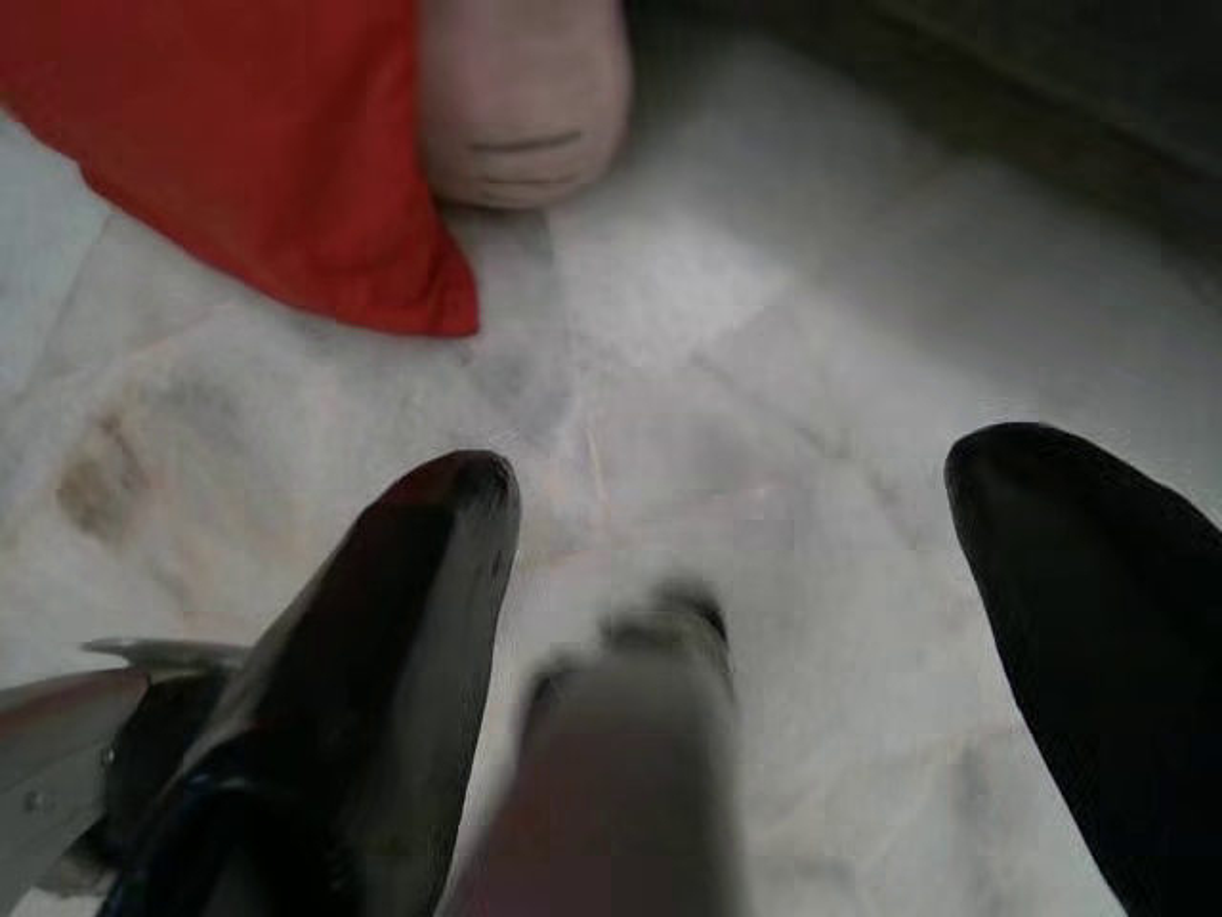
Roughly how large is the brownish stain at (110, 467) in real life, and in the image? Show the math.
Physical span ≈ 10.4 cm
Edges: (80, 529), (127, 435)
Apparent span = sqrt((127 - 80)^2 + (529 - 435)^2) = 105 px
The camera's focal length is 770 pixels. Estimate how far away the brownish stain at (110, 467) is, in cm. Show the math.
Distance from the camera = focal length * physical span / apparent span = 770 * 10.4 / 105 = 76.3 cm
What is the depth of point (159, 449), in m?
0.720
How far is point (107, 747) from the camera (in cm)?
28.0
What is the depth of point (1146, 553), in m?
0.068
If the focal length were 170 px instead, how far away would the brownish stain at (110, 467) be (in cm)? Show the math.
Distance from the camera = focal length * physical span / apparent span = 170 * 10.4 / 105 = 16.8 cm
